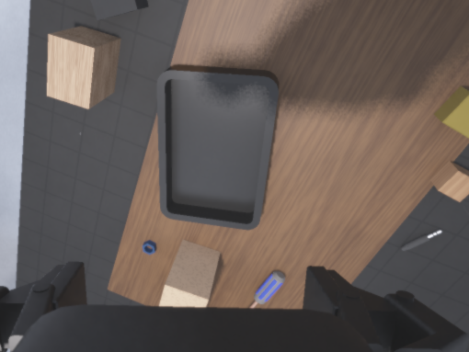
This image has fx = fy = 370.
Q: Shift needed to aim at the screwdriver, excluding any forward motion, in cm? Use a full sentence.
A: For a straight-on approach to the screwdriver, shift the end effector 9.0cm to the right and 16.0cm down.
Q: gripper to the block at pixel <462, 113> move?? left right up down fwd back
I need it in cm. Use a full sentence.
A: Measured from the fingertips in the gripper frame, the block at pixel <462, 113> lies 21.6cm to the right, 5.0cm up and 19.9cm forward.
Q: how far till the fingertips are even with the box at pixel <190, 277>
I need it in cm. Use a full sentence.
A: In the pointing direction, the distance still to close between the jaws and the box at pixel <190, 277> is 25.7cm.
